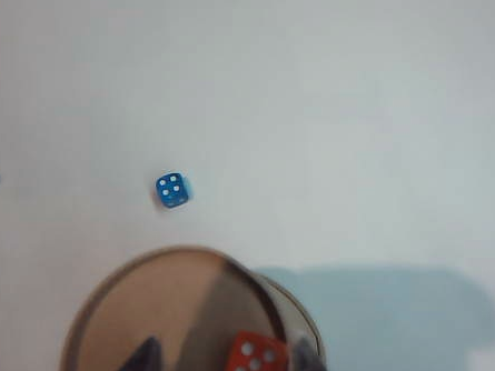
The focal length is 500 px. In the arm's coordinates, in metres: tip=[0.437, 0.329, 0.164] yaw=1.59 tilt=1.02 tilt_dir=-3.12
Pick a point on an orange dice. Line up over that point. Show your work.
Orange dice: at (257, 364)
Spot straight below the gripper: (235, 347)
Gap right in the image ≈ 0.005 m
Gap up in the image ≈ -0.003 m
Image right, in the arm's axes = (cos(yaw), sin(yaw)) = (cos(1.59), sin(1.59)) = (-0.019, 1.000)
Image up, in the arm's axes = (-sin(yaw), cos(yaw)) = (-1.000, -0.019)
Move = gap right × image right + gap up × image up = 0.005 × (-0.019, 1.000) + (-0.003) × (-1.000, -0.019) = (0.003, 0.005) m
New position = tip + move = (0.437, 0.329) + (0.003, 0.005) = (0.440, 0.334) m
Distance to move = √(0.003² + 0.005²) = 0.006 m
Lined up already (within 0.02 m)? 0.006 < 0.02, so yes
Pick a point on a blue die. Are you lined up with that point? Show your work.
Blue die: at (172, 192)
Spot straight below the gripper: (235, 347)
Gap right in the image ≈ -0.038 m
Gap up in the image ≈ 0.068 m
Image right, in the arm's axes = (cos(yaw), sin(yaw)) = (cos(1.59), sin(1.59)) = (-0.019, 1.000)
Image up, in the arm's axes = (-sin(yaw), cos(yaw)) = (-1.000, -0.019)
Move = gap right × image right + gap up × image up = -0.038 × (-0.019, 1.000) + 0.068 × (-1.000, -0.019) = (-0.067, -0.039) m
New position = tip + move = (0.437, 0.329) + (-0.067, -0.039) = (0.370, 0.290) m
Distance to move = √((-0.067)² + (-0.039)²) = 0.078 m
Lined up (within 0.02 m)? 0.078 ≥ 0.02, so no
